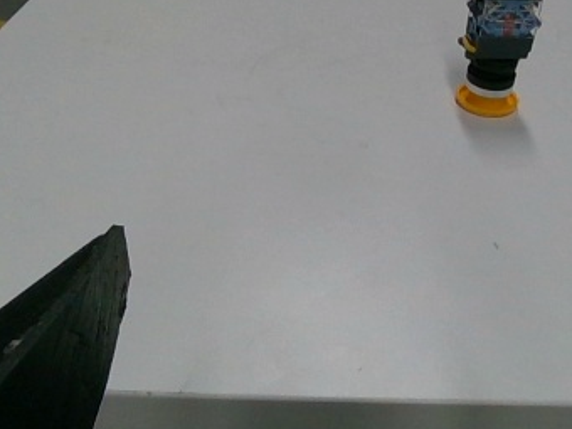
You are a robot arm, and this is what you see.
Estimate depth: the yellow button at pixel <498, 49>.
approximately 15.3 inches
Does aligning the hand with the yellow button at pixel <498, 49> involve moving right? (Y/N)
Y
